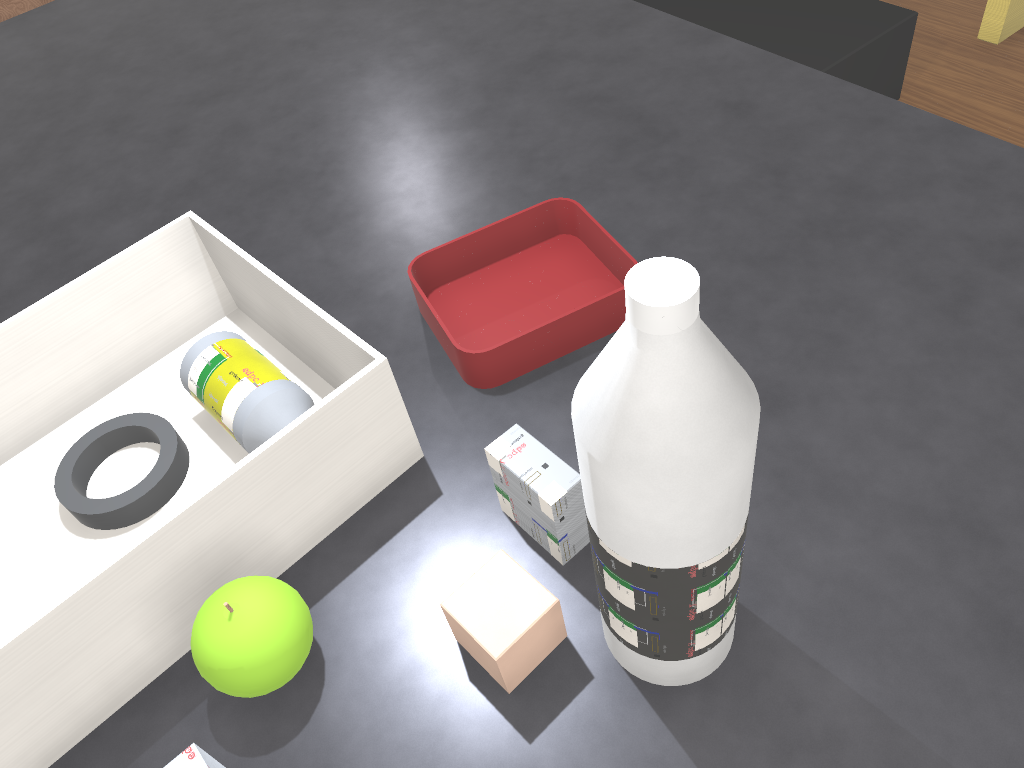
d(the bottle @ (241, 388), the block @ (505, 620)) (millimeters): 301
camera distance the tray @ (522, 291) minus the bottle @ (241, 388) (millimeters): 127
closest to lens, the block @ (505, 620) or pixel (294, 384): block @ (505, 620)
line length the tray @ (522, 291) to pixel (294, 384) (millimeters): 239
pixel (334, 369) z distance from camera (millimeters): 711
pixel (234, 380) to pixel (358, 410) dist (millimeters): 139
